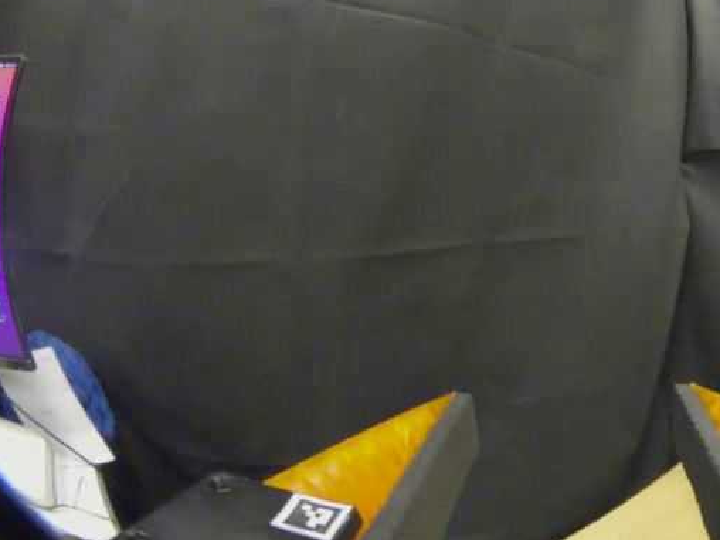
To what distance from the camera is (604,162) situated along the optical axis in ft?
2.817

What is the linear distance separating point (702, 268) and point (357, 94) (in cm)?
96.8

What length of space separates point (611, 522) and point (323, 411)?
1.574 feet

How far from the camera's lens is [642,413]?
3.300ft

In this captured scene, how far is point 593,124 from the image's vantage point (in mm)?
832

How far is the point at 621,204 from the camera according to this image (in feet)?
2.920

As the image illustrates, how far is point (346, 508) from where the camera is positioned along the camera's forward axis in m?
0.090

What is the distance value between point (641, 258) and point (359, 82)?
0.795 metres

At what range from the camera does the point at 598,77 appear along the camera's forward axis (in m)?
0.818

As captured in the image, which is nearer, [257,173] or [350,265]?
[257,173]

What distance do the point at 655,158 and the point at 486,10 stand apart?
0.605 metres

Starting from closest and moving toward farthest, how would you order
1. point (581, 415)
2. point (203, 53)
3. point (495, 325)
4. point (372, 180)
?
point (203, 53)
point (372, 180)
point (495, 325)
point (581, 415)

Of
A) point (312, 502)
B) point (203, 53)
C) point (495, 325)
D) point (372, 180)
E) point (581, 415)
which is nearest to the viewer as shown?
point (312, 502)

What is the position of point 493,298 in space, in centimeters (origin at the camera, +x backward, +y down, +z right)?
(-82.4, 6.2, 24.8)

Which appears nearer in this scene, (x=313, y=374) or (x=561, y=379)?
(x=313, y=374)

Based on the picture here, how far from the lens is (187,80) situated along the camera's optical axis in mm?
577

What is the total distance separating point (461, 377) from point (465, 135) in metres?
0.507

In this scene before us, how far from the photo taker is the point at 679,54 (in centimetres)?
88.3

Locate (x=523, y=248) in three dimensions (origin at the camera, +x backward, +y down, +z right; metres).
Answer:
(-0.826, -0.045, 0.313)

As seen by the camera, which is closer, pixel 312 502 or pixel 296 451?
pixel 312 502

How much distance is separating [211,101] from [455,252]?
491mm

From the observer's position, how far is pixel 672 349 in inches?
39.94

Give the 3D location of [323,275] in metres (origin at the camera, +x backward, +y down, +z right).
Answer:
(-0.706, 0.011, -0.057)
